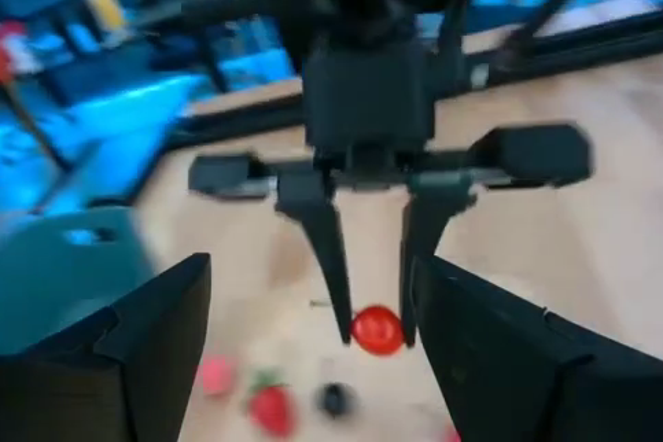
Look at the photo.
What is the depth value of the red cherry seen at (376, 331)?
A) 15.3 in
B) 8.6 in
B
Set the gripper width for the red cherry seen at (376, 331): how wide is it?
A) 1.0 in
B) 0.5 in
C) 0.3 in
A
For this image, determine the depth of the pink ball seen at (216, 368).
A) 7.5 in
B) 3.9 in
C) 2.0 in
D) 14.6 in
D
